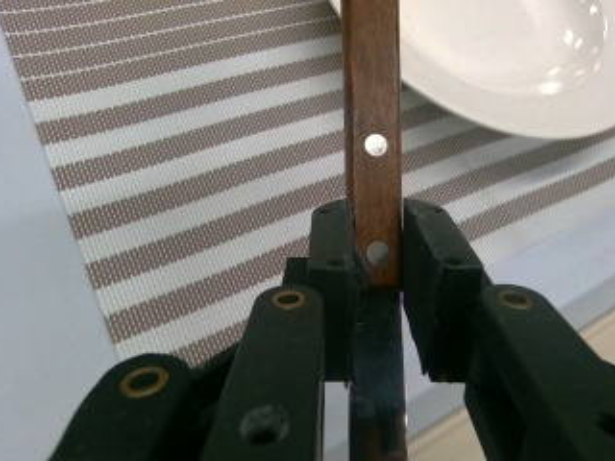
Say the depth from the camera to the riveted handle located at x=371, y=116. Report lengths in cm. 10 cm.
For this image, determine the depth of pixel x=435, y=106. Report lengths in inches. 9 in.
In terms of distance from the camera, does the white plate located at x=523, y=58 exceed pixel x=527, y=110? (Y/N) Y.
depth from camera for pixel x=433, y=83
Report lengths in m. 0.19 m.
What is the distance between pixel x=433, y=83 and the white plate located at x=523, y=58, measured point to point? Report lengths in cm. 9 cm.
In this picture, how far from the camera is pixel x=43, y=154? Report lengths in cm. 18 cm.
